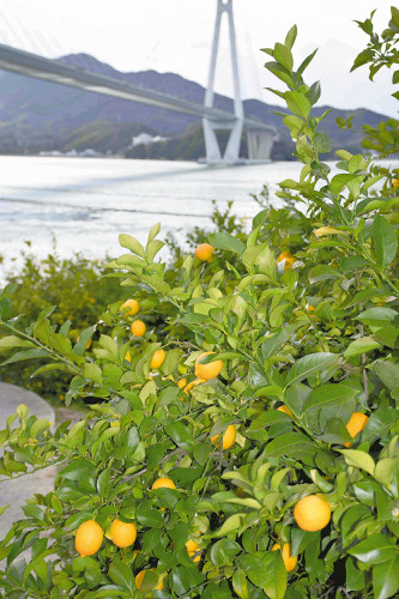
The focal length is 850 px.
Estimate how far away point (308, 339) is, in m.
2.017
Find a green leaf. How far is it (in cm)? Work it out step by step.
Position in the image: (310, 365)
Endpoints: (285, 380), (337, 355)
Size in pixels = sqrt((337 - 285)**2 + (380 - 355)**2) = 58 px
Real size ~ 10.5 cm
Distance = focal length * real size / size in pixels = 850 * 10.5 / 58 = 153.9 cm
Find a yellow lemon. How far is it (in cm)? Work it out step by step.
Position in the image: (312, 513)
Endpoints: (294, 516), (330, 509)
Size in pixels = sqrt((330 - 294)**2 + (516 - 509)**2) = 37 px
Real size ~ 6.2 cm
Distance = focal length * real size / size in pixels = 850 * 6.2 / 37 = 142.4 cm
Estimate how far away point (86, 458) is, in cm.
182.2
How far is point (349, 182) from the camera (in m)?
1.679
